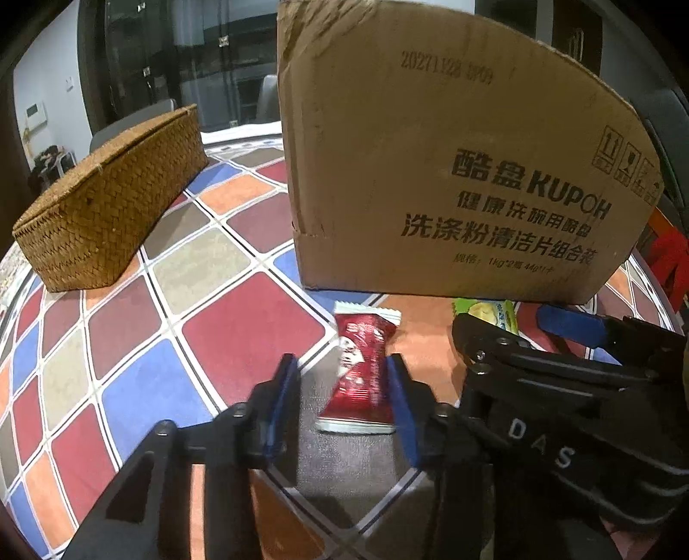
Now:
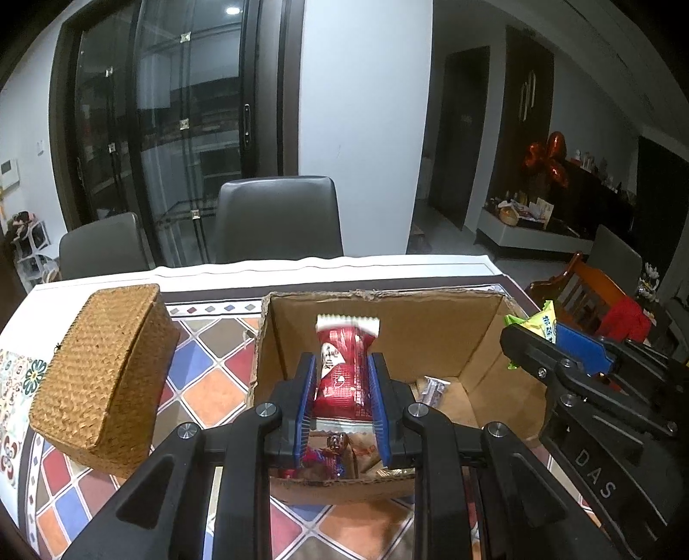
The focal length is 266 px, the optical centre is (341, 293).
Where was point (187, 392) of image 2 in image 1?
[204, 194]
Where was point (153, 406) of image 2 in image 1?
[159, 206]
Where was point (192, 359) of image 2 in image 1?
[218, 173]
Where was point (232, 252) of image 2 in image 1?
hidden
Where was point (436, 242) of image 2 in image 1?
hidden
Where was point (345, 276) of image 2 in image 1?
hidden
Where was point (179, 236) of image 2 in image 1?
hidden
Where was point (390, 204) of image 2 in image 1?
hidden
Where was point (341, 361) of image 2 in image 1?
moved
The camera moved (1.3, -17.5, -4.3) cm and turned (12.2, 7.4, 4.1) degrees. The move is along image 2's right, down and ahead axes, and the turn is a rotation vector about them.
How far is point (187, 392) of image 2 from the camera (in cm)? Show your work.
Same point in image 1: (204, 194)
Lens distortion: too large to triangulate
Estimated depth ≈ 28.9 cm
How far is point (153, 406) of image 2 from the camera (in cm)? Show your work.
Same point in image 1: (159, 206)
Lens distortion: too large to triangulate
Estimated depth ≈ 25.0 cm
